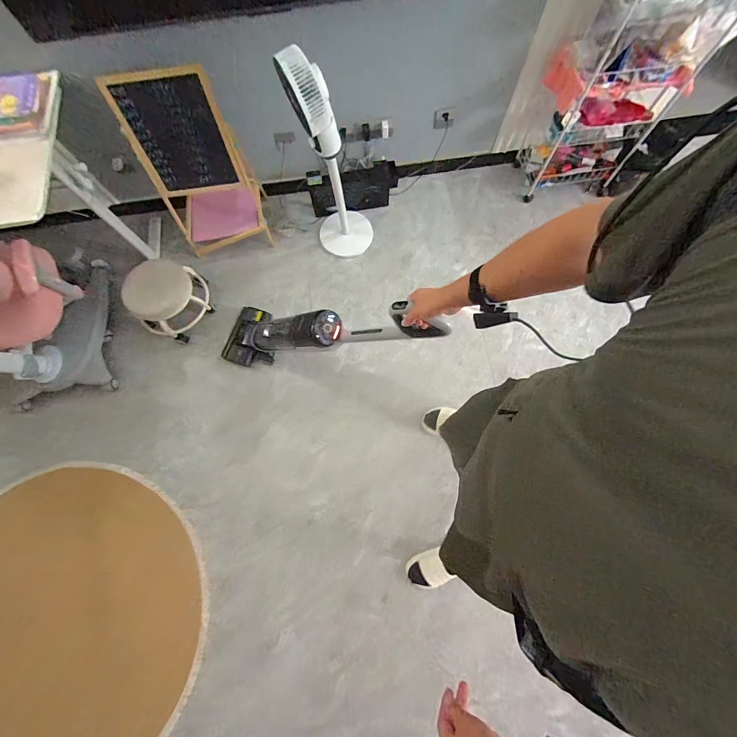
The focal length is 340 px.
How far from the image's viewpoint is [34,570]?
1635 mm

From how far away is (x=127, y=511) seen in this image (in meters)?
2.040

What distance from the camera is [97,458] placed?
5.455ft

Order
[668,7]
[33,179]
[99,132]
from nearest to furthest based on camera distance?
[668,7] < [33,179] < [99,132]

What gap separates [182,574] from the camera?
6.628 ft

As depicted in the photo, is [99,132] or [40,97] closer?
[40,97]

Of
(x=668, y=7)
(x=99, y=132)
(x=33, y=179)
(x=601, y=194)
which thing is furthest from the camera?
(x=601, y=194)

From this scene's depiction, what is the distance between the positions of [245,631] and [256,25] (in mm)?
2287

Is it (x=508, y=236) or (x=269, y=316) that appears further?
(x=508, y=236)

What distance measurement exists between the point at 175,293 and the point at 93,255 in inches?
26.02

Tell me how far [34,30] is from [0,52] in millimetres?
187

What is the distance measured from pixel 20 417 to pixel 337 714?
2.063m

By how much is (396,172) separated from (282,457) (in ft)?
5.293

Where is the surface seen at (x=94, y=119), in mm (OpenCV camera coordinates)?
(-1232, -1120, 1516)

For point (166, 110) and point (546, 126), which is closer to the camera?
point (166, 110)

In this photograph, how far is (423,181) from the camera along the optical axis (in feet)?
6.356

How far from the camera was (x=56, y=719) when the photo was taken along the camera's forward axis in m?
1.381

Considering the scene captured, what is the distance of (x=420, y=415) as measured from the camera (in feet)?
5.200

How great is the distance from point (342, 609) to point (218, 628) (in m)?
0.518

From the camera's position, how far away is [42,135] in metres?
1.291

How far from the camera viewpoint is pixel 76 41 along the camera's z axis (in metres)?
1.237

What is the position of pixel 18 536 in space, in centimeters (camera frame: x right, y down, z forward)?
(-171.4, 82.5, 164.8)

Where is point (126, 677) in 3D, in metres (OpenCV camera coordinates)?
(-1.154, 1.475, 1.606)
